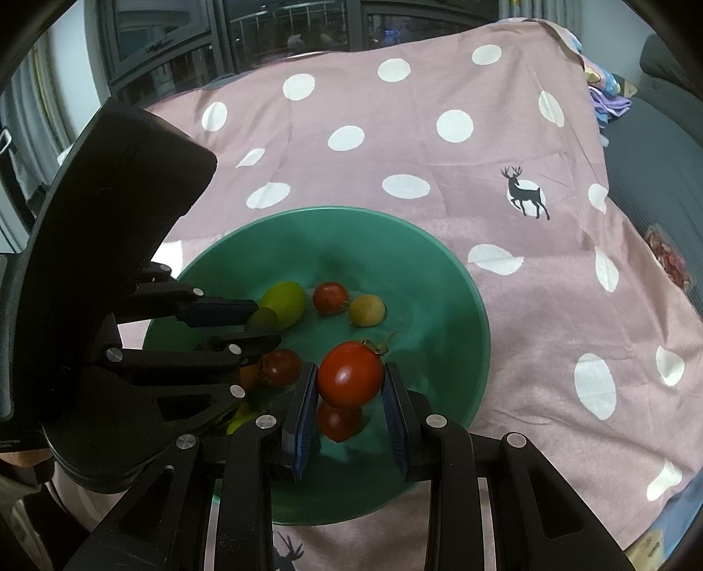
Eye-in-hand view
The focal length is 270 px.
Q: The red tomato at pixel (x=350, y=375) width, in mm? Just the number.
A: 26
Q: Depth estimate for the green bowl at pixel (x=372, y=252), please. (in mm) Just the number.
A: 209
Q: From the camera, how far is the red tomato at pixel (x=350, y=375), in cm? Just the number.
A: 10.2
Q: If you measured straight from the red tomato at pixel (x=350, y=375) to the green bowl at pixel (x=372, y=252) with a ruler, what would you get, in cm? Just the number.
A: 12.7
